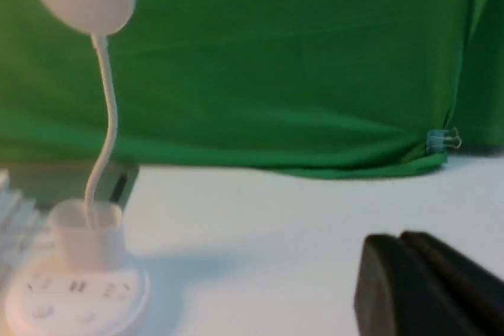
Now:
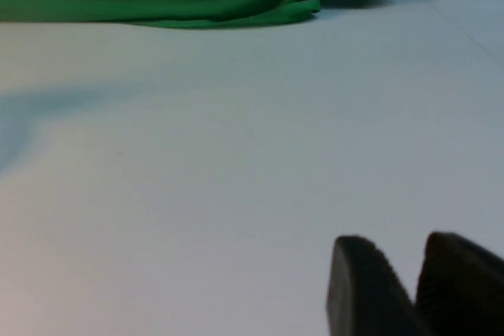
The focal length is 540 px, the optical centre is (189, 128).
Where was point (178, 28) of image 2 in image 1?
[307, 176]
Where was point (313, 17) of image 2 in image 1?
[440, 168]
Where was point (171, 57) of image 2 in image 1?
[302, 215]
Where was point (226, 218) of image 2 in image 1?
out of view
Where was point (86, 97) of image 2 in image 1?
[229, 262]
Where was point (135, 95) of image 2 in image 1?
[271, 262]
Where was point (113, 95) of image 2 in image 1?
[251, 261]
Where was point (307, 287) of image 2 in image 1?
out of view
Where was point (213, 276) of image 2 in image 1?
out of view
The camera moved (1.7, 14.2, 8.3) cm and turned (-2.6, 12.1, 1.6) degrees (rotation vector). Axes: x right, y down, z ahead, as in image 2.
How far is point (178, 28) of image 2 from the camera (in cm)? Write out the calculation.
Same point in image 1: (307, 176)
Lens distortion: small
With the camera's turn undone = (307, 176) rotated by (2.6, -12.1, -1.6) degrees = (192, 149)
Disparity in y = 149 - 28 = 121 px
Pixels from centre = 149 - 128 = 21 px
Depth = (focal length × move down - pixels from centre × move ahead) / disparity = (540 × 14.2 - 21 × 8.3) / 121 = (7668 - 174.3) / 121 = 7493.7 / 121 = 61.9 cm
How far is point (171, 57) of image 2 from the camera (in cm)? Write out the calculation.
Same point in image 1: (302, 215)
Lens distortion: small
With the camera's turn undone = (302, 215) rotated by (2.6, -12.1, -1.6) degrees = (188, 187)
Disparity in y = 187 - 57 = 130 px
Pixels from centre = 187 - 128 = 59 px
Depth = (focal length × move down - pixels from centre × move ahead) / disparity = (540 × 14.2 - 59 × 8.3) / 130 = (7668 - 489.7) / 130 = 7178.3 / 130 = 55.2 cm
